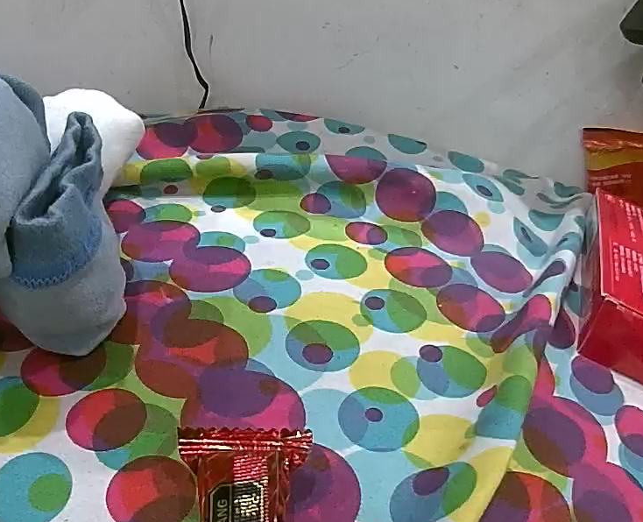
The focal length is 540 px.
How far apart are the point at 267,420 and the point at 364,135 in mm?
219

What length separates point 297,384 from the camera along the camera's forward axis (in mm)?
165

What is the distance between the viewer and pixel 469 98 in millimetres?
324

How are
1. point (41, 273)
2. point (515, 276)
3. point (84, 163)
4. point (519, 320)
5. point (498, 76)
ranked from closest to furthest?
point (41, 273) < point (84, 163) < point (519, 320) < point (515, 276) < point (498, 76)

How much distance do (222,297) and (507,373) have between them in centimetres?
10.3

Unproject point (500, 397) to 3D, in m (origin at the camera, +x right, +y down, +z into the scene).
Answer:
(0.055, 0.038, 0.154)

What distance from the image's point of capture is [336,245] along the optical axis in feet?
0.759

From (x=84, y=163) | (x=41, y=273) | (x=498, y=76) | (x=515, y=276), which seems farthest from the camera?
(x=498, y=76)

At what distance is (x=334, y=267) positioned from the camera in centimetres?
21.9

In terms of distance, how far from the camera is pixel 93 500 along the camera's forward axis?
0.399ft

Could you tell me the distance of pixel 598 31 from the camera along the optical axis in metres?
0.283

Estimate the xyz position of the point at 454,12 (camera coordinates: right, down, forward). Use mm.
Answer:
(82, -153, 296)

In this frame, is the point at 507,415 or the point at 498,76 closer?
the point at 507,415

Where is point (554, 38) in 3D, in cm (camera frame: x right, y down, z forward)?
(14.3, -14.5, 29.2)

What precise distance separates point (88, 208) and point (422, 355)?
0.387ft

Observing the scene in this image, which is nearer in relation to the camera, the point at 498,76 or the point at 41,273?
the point at 41,273

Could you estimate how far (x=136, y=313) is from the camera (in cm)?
18.3

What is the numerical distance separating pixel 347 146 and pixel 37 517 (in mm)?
258

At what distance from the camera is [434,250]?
24.0 centimetres

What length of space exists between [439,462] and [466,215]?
0.469 ft

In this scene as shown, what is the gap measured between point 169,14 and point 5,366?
249 mm

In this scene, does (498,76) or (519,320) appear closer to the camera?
(519,320)

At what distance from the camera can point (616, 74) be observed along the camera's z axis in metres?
0.295
